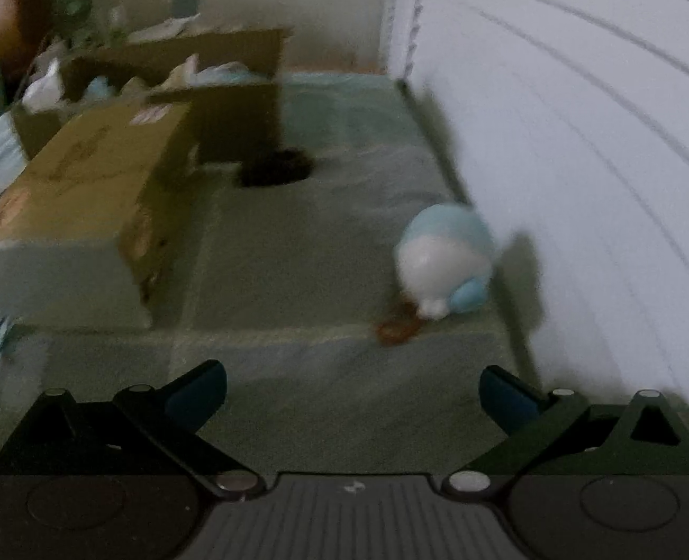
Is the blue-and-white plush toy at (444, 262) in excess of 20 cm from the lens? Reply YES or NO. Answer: NO.
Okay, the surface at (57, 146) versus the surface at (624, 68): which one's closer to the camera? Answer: surface at (624, 68)
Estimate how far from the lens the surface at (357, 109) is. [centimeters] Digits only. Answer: 33.0
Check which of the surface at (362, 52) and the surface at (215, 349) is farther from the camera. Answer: surface at (362, 52)
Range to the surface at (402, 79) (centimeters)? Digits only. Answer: 44.9
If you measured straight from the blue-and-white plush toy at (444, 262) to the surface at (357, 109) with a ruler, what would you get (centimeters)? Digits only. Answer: 22.4
